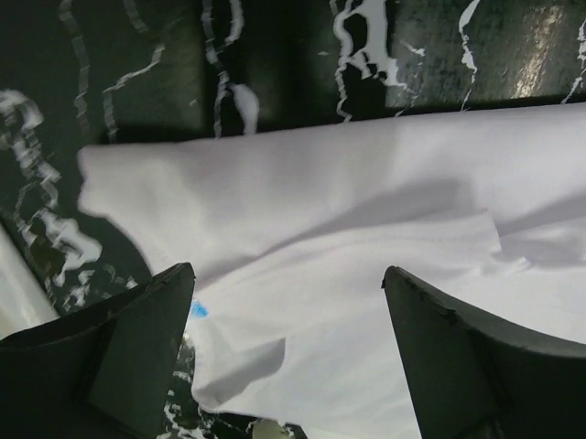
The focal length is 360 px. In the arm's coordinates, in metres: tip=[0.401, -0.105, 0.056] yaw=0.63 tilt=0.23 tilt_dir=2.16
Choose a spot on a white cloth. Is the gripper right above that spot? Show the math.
White cloth: pixel (289, 221)
Spot straight below the gripper: (290, 207)
Gap right in the image ~ 0.000 m
Gap up in the image ~ -0.010 m
Image right, in the arm's axes = (cos(yaw), sin(yaw)) = (cos(0.63), sin(0.63)) = (0.808, 0.589)
Image up, in the arm's axes = (-sin(yaw), cos(yaw)) = (-0.589, 0.808)
Move = gap right * image right + gap up * image up = 0.000 * (0.808, 0.589) + (-0.010) * (-0.589, 0.808) = (0.006, -0.008) m
New position = tip + move = (0.401, -0.105) + (0.006, -0.008) = (0.407, -0.113) m
Distance to move = sqrt(0.006**2 + (-0.008)**2) = 0.010 m
Lined up (within 0.02 m)? 0.010 < 0.02, so yes
